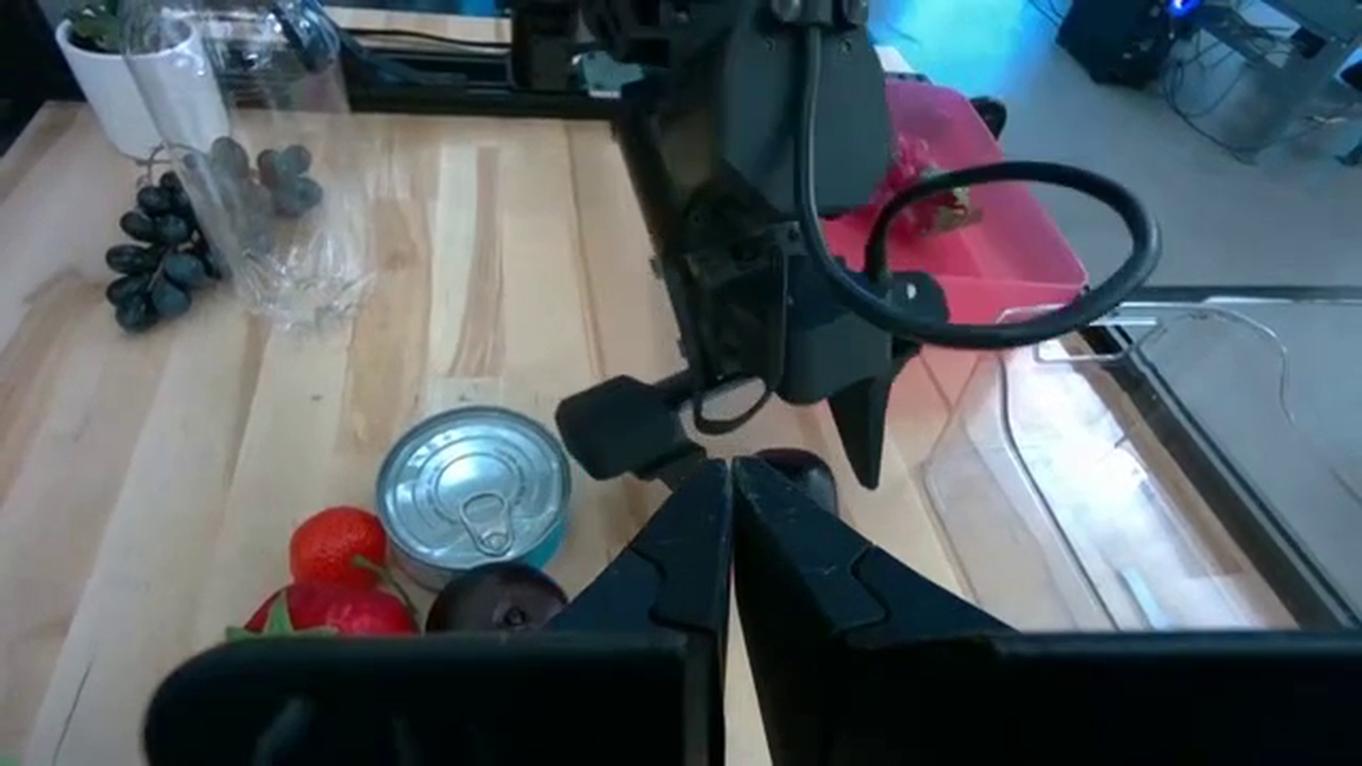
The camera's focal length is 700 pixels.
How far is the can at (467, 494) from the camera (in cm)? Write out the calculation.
Physical size ≈ 8.3 cm
Edges: (380, 512), (570, 473)
Apparent size = √((570 - 380)² + (512 - 473)²) = 194 px
Depth = focal length · physical size / apparent size = 700 · 8.3 / 194 = 29.9 cm
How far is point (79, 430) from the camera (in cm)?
33.5
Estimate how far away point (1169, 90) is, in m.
3.01
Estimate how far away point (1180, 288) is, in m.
2.05
